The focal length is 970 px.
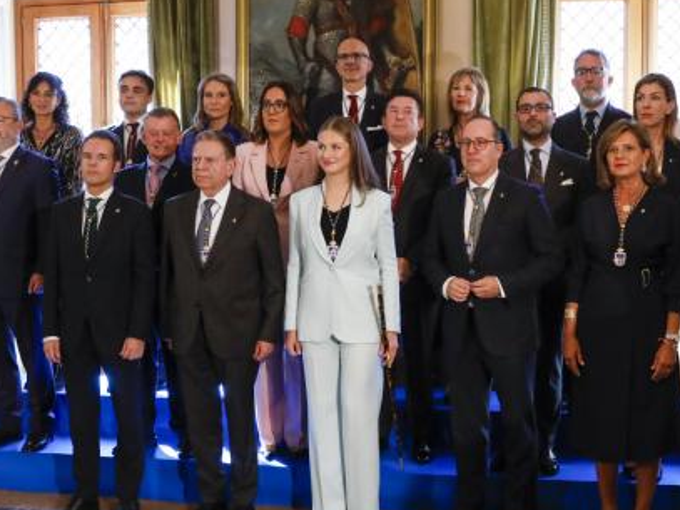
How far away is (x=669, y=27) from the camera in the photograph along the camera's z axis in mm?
6170

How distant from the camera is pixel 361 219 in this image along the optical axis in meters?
3.86

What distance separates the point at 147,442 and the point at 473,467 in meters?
1.70

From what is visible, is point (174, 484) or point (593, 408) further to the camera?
point (174, 484)

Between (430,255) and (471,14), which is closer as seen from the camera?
(430,255)

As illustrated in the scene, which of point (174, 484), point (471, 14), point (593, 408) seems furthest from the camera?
point (471, 14)

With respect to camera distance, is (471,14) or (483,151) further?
(471,14)

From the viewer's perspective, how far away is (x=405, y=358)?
442 cm

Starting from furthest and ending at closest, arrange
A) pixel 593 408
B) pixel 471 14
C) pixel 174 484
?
pixel 471 14, pixel 174 484, pixel 593 408

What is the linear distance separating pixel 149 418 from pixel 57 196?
3.86 feet

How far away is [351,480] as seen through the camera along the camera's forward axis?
3.96 metres

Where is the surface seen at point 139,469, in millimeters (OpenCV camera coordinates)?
(-851, 918, 4275)

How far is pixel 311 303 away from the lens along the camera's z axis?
3.94 metres

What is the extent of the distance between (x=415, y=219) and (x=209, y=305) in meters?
0.95

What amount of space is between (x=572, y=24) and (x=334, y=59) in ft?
5.27

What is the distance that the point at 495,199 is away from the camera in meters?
3.78

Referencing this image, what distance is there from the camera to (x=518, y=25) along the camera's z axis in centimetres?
587

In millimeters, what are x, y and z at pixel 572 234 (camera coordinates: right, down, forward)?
(917, -80, 3751)

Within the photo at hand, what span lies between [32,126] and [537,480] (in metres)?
3.20

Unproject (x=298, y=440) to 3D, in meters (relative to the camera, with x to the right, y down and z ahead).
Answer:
(-0.19, 0.88, 4.62)

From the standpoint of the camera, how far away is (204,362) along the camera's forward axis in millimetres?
4142

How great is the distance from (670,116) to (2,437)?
356cm

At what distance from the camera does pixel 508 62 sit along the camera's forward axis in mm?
5875
